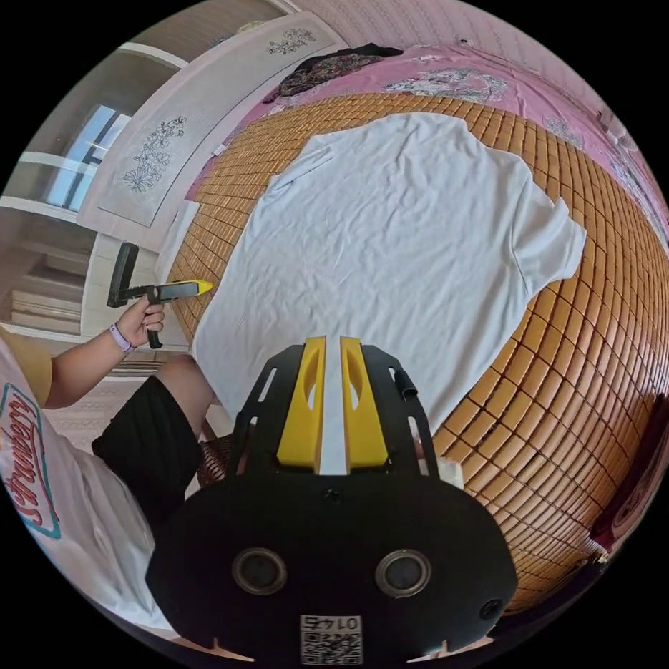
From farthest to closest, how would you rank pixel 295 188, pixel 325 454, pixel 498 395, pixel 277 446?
pixel 295 188 → pixel 325 454 → pixel 498 395 → pixel 277 446

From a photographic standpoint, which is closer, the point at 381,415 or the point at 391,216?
the point at 381,415

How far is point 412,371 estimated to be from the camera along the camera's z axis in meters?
0.21

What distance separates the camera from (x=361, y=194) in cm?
27.4

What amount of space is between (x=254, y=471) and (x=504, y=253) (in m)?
0.30

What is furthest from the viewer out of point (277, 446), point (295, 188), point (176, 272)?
point (176, 272)

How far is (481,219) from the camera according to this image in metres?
0.19

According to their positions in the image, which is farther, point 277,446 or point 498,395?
point 498,395

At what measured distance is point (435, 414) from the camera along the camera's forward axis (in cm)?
19.7

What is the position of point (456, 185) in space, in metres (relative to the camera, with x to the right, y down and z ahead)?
(0.176, -0.216, 0.210)

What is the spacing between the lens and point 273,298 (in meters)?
0.32

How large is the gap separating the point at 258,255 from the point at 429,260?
0.30 metres

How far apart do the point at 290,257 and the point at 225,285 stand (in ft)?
0.59

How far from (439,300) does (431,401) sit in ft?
0.38

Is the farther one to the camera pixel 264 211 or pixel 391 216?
pixel 264 211

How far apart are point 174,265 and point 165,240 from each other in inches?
10.01

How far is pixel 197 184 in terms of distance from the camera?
2.260ft

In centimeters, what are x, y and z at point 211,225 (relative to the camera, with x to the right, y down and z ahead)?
(-37.3, -33.0, 48.8)

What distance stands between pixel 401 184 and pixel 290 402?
333 mm

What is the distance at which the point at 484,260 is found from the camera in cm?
19.2

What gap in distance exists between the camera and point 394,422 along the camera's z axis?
0.223ft

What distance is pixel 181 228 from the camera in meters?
0.59

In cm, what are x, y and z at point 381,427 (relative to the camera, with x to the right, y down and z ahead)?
(1.7, 3.3, 6.7)
